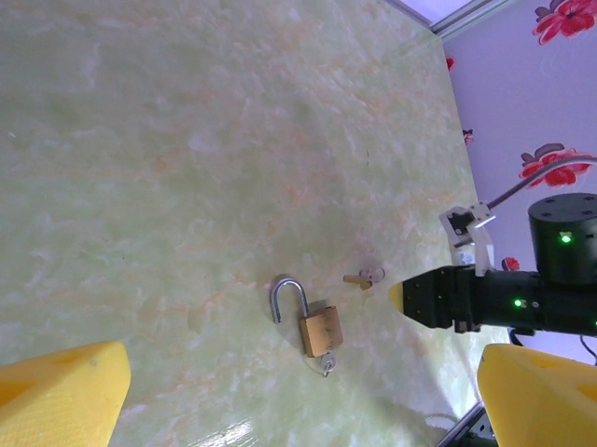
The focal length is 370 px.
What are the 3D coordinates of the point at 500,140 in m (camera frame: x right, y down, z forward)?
(0.422, -0.174, 0.760)

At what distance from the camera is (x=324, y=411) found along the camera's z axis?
1.216ft

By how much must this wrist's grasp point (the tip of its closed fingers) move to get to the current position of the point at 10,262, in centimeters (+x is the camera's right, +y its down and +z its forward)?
(-18.0, -0.5, 13.1)

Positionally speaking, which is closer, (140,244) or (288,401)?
(140,244)

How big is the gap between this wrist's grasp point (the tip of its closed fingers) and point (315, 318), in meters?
0.279

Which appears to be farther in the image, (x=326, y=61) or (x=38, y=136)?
(x=326, y=61)

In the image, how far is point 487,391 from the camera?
89 millimetres

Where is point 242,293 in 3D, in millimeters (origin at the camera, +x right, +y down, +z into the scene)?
(-51, 64, 334)

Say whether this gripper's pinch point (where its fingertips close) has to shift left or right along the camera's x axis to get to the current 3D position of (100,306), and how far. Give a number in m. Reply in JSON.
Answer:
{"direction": "left", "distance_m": 0.140}

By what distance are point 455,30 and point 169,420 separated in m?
0.896

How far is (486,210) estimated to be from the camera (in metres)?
0.391

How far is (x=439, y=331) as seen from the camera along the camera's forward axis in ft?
1.808

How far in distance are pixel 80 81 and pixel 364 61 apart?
412 millimetres

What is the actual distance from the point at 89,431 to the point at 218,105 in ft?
1.060

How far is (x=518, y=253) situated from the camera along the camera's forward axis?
0.748 m

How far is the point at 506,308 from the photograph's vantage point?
1.095ft

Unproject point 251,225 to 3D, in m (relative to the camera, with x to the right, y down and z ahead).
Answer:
(-0.046, 0.003, 0.356)

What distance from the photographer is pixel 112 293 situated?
0.261m

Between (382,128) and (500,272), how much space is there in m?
0.287

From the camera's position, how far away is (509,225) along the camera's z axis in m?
0.755

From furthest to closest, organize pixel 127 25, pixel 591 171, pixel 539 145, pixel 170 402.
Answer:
pixel 539 145, pixel 591 171, pixel 127 25, pixel 170 402

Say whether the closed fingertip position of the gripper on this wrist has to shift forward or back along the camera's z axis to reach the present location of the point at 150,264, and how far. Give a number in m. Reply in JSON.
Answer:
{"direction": "forward", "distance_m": 0.189}

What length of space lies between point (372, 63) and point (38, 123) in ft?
1.559

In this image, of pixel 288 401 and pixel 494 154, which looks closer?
pixel 288 401

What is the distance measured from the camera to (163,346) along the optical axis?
278 millimetres

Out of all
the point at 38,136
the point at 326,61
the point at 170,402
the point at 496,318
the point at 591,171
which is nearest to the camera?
the point at 38,136

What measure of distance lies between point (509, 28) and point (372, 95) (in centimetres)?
41.7
